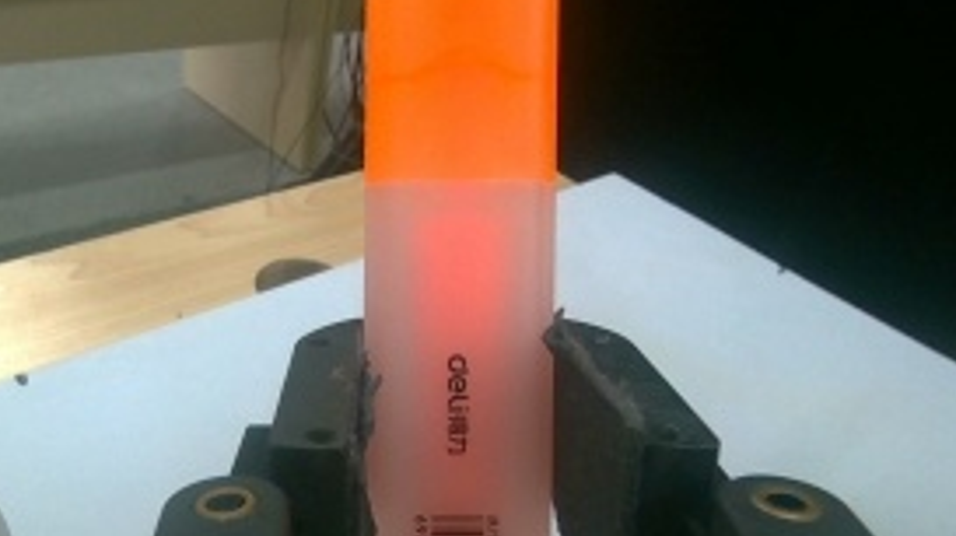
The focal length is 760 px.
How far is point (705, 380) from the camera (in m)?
0.368
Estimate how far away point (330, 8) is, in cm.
168.4
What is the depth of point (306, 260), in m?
0.417
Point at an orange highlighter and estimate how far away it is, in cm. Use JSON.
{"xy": [463, 8], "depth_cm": 9.1}
